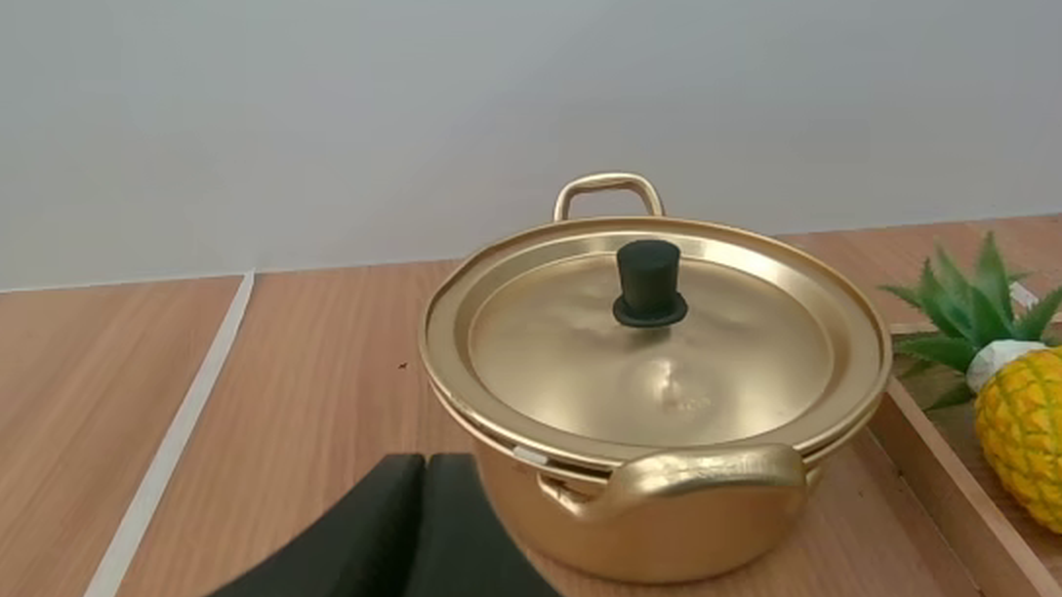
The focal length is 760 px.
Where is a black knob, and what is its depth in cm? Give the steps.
Pixel: (649, 303)
Edge pixels: (650, 240), (650, 326)
Apparent span = 326 - 240 = 86 px
True span ≈ 3.1 cm
Distance = focal length * true span / apparent span = 760 * 3.1 / 86 = 27.4 cm
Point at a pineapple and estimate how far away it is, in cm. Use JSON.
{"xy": [1049, 400], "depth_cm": 25.1}
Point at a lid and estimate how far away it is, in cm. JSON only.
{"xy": [606, 342], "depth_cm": 27.2}
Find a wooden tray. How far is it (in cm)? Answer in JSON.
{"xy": [1053, 590], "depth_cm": 22.9}
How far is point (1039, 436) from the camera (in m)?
0.249
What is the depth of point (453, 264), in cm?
48.9
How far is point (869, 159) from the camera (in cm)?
47.1
